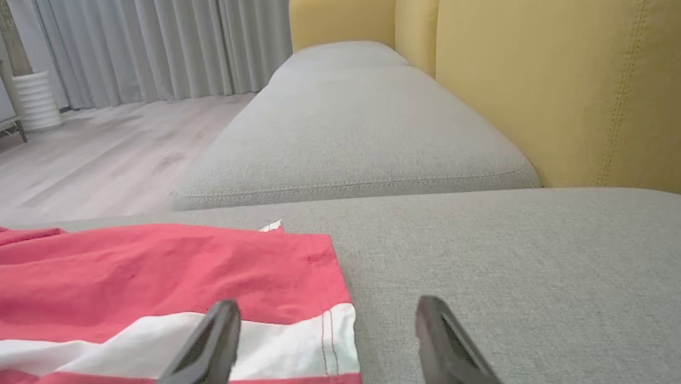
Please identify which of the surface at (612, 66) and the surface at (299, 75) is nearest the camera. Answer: surface at (612, 66)
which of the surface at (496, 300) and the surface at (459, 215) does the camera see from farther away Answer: surface at (459, 215)
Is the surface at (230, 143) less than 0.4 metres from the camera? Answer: nope
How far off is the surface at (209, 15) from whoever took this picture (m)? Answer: 3.621
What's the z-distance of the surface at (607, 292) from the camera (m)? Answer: 0.269
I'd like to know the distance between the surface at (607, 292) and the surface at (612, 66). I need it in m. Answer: 0.372
